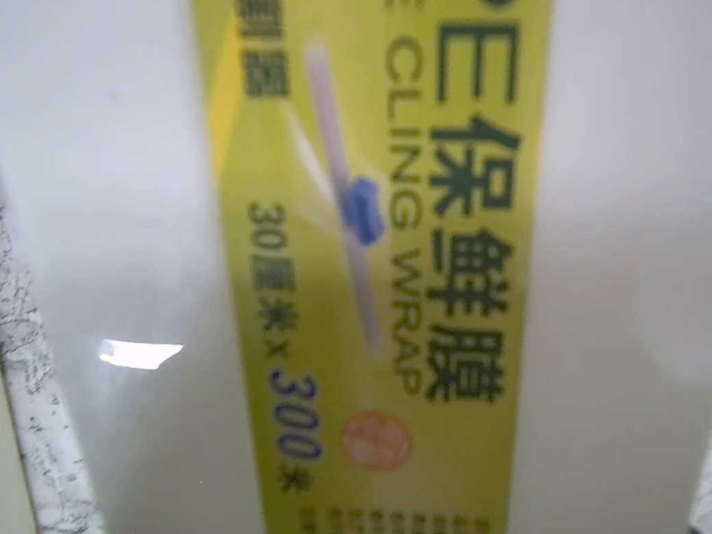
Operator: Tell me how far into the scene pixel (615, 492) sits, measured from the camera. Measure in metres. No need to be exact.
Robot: ~0.05 m
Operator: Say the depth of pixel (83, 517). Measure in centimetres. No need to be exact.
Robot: ~28 cm
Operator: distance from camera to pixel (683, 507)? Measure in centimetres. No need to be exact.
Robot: ~5 cm
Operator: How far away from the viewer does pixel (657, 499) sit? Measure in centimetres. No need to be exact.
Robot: ~5 cm
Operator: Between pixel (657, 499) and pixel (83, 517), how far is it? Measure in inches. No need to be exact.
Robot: ~12 in
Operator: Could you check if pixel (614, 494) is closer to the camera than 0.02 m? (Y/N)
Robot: N
